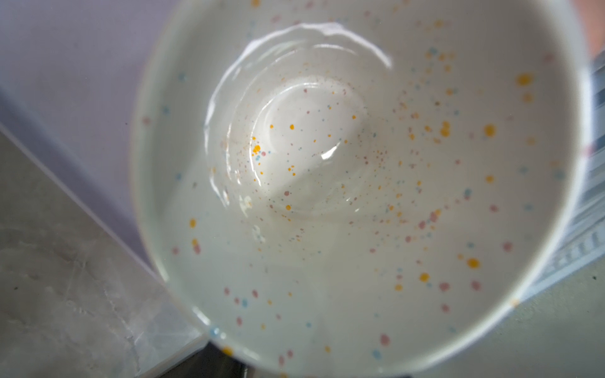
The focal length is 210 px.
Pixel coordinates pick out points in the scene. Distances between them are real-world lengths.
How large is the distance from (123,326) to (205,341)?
61 millimetres

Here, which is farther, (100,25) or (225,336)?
(100,25)

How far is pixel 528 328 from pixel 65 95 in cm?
37.1

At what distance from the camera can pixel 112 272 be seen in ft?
0.484

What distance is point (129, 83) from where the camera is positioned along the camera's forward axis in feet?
0.378

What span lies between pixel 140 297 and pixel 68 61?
0.473 ft

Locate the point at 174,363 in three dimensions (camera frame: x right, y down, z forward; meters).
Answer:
(-0.099, 0.136, 0.172)

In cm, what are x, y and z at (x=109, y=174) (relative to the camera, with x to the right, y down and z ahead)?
(-11.2, -0.6, 12.7)

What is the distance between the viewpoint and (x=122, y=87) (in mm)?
116

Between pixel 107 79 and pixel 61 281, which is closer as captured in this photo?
pixel 107 79

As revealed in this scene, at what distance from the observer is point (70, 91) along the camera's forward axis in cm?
11.4

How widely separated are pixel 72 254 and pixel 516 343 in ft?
1.181

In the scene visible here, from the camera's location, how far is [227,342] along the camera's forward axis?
1.92 inches

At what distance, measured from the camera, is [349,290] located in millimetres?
68

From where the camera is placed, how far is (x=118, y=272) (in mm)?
148

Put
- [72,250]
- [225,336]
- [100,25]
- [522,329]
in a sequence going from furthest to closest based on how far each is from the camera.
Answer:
1. [522,329]
2. [72,250]
3. [100,25]
4. [225,336]

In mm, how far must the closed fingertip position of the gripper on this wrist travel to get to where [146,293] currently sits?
125

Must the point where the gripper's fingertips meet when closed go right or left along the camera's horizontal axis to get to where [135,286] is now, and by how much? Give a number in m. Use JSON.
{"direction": "left", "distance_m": 0.115}

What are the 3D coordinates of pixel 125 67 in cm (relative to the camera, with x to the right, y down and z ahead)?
(-9.1, -5.9, 11.3)

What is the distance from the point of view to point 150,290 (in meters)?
0.153

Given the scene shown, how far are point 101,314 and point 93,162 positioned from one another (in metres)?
0.109

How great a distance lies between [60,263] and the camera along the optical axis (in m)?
0.143

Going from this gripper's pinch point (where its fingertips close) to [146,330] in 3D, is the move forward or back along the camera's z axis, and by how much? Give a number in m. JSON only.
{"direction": "forward", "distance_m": 0.066}

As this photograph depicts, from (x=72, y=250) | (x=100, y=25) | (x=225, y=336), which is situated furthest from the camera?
(x=72, y=250)

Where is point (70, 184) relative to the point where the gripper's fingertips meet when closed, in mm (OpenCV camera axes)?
(-128, -51, 24)

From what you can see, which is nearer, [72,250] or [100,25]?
[100,25]

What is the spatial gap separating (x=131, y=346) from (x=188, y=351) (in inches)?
1.69
